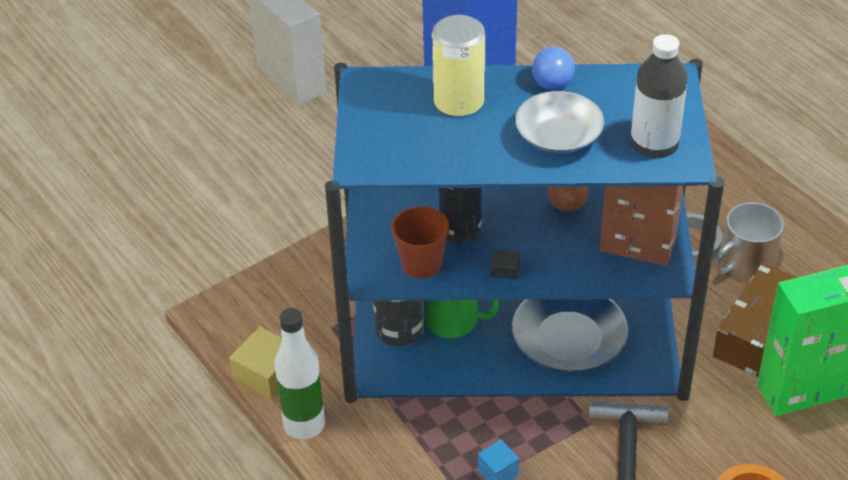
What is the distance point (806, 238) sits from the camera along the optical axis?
8.095 ft

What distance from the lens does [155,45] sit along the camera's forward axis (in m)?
4.36

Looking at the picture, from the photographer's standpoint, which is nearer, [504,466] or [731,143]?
[504,466]

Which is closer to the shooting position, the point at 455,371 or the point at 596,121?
the point at 596,121

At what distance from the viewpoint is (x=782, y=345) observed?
7.014 ft

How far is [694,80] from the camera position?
2081 millimetres

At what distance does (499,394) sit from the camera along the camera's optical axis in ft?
7.39

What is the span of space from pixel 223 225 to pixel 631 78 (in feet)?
6.37

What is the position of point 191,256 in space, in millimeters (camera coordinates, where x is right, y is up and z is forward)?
(-567, -40, 3783)

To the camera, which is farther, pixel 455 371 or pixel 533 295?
pixel 455 371

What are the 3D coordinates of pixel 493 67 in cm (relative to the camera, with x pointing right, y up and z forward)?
(9.4, 23.5, 210.9)

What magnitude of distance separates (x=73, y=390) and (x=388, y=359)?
141.4cm

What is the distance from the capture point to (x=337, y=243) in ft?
6.62

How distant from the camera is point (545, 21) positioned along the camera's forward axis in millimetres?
4396

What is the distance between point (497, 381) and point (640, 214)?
1.170 feet

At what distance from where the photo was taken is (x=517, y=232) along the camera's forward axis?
2.19m

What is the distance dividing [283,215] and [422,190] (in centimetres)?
166.3
